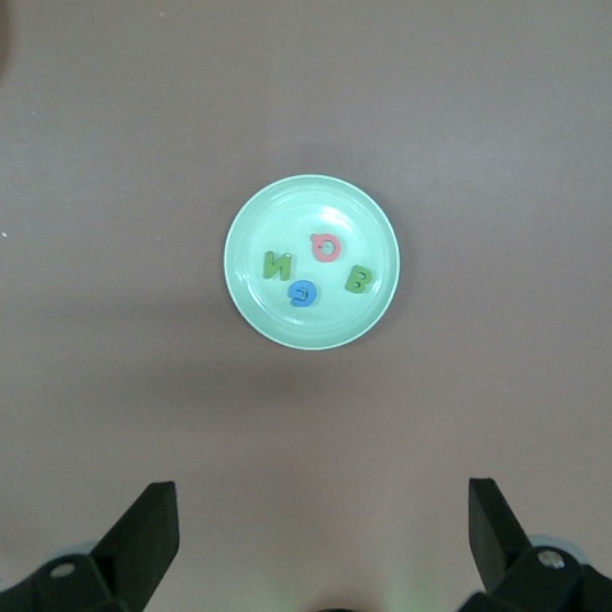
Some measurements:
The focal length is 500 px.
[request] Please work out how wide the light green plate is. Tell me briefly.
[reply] Approximately 19.8 cm.
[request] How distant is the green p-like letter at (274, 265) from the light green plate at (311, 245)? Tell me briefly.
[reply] About 4.9 cm.
